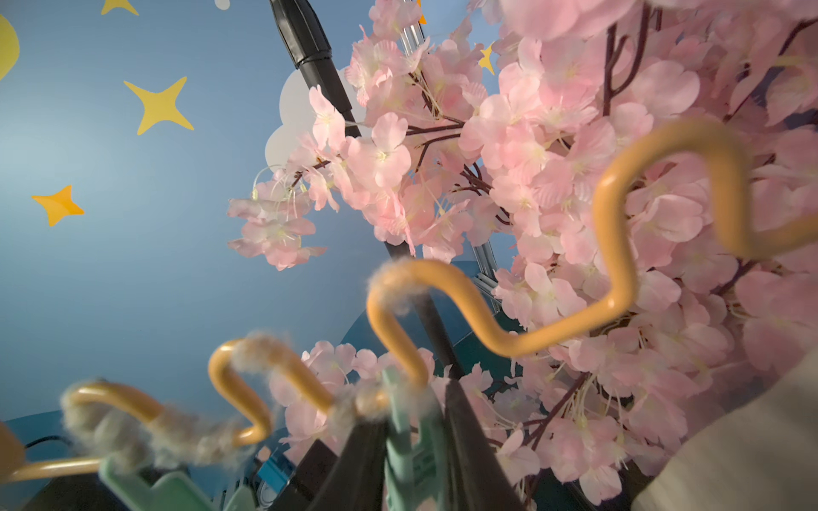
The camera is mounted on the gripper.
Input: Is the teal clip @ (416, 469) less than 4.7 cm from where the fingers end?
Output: yes
